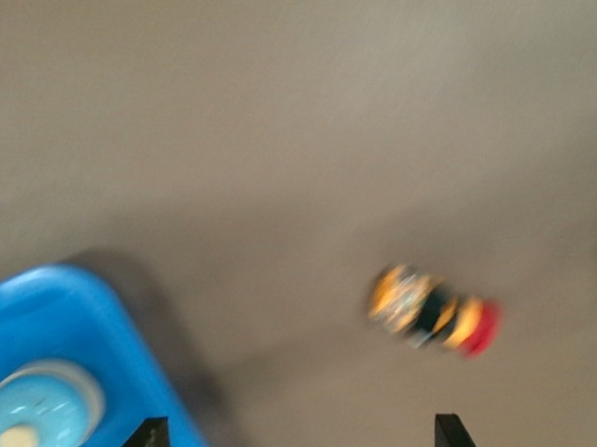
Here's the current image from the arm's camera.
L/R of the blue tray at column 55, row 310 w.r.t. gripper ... Left
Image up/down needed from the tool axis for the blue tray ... Up
